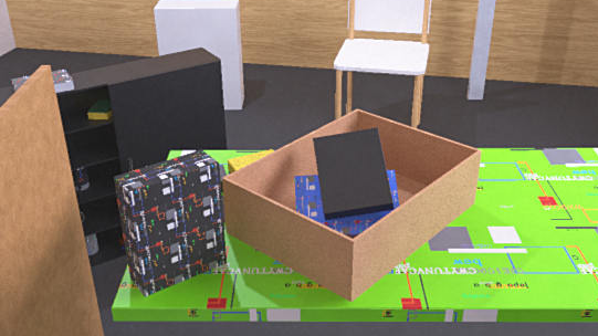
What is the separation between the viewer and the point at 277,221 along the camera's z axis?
114.5cm

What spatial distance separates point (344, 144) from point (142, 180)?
42.7 cm

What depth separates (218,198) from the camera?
1.11 m

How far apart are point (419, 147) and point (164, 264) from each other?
58.6 centimetres

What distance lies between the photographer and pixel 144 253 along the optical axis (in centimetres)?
106.9

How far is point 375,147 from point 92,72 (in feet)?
4.89

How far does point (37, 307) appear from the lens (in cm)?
139.7

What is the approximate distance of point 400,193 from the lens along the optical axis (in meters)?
1.38

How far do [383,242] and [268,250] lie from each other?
0.704 ft

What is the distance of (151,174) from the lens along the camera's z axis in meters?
1.05

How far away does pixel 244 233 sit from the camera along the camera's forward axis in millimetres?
1227

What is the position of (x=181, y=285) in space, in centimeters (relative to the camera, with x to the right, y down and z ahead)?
(-19.9, 20.0, 113.1)

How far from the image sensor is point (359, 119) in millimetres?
1468

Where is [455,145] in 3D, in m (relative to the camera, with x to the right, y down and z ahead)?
(0.308, -0.044, 1.322)

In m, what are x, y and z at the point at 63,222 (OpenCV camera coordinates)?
(-0.551, 0.128, 1.553)

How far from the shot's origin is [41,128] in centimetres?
142.4
